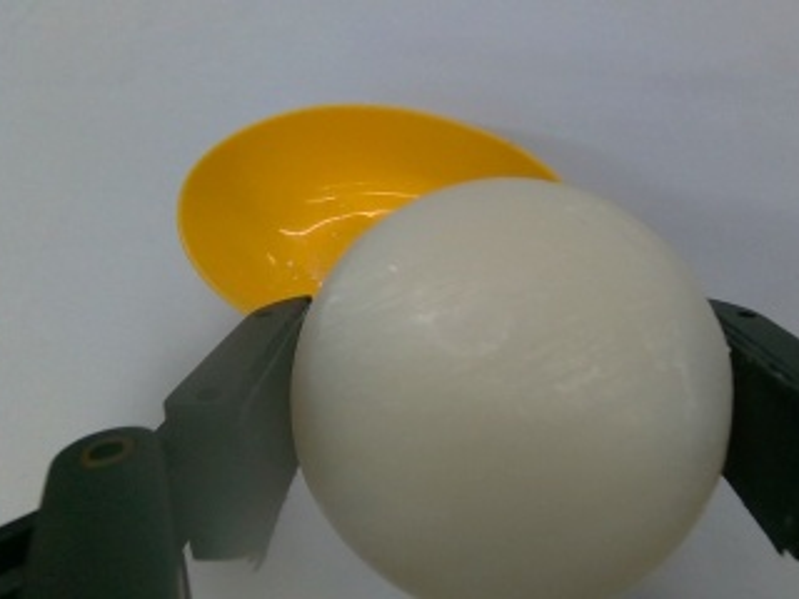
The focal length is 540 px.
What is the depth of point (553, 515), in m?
0.065
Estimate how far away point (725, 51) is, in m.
0.215
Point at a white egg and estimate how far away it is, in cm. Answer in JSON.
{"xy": [513, 370], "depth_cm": 6.6}
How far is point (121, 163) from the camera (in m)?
0.250
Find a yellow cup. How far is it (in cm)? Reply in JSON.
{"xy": [303, 180], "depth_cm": 18.1}
